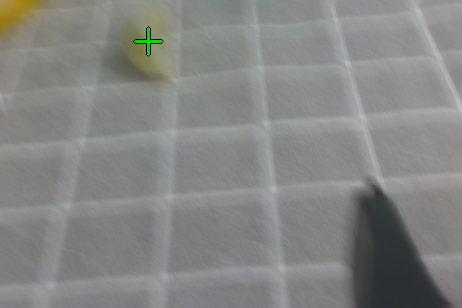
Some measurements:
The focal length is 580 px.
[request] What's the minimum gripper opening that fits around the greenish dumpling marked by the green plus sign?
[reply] The real width of the greenish dumpling marked by the green plus sign is roughly 25 mm.
